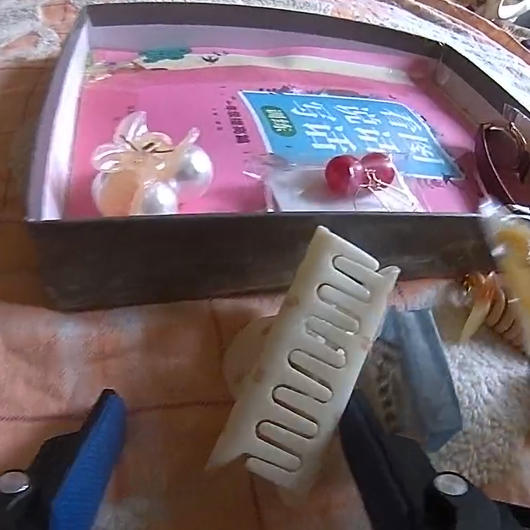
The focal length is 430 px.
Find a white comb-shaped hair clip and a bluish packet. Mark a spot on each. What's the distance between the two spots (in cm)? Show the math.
White comb-shaped hair clip: pixel (314, 360), depth ≈ 10.4 cm
Bluish packet: pixel (426, 381), depth ≈ 11.4 cm
Gap in the image plane ≈ 3.7 cm
Depth gap = 11.4 − 10.4 = 1.0 cm
Straight-line distance = √(gap in the image plane² + depth gap²) = √(3.7² + 1.0²) = 3.8 cm
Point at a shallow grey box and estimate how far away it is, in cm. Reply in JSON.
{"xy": [105, 269], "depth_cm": 12.5}
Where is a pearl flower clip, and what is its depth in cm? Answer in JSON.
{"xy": [147, 171], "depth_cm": 14.8}
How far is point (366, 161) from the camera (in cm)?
17.2
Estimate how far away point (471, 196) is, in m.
0.211
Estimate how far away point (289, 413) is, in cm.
10.1
